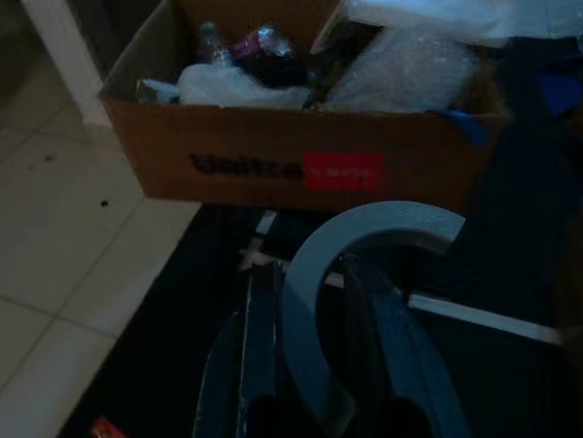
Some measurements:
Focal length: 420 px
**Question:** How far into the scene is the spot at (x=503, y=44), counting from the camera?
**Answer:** Around 46.2 centimeters

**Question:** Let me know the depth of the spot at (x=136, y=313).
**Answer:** Around 93.3 centimeters

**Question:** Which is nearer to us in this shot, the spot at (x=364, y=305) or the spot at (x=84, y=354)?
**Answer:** The spot at (x=364, y=305)

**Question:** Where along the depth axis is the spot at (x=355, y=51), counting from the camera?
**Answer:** Around 55.1 centimeters

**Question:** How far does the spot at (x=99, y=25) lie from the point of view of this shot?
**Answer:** Around 106.6 centimeters

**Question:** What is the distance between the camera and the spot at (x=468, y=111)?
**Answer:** Around 46.9 centimeters

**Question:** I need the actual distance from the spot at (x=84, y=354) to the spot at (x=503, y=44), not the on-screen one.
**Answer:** Around 94.2 centimeters

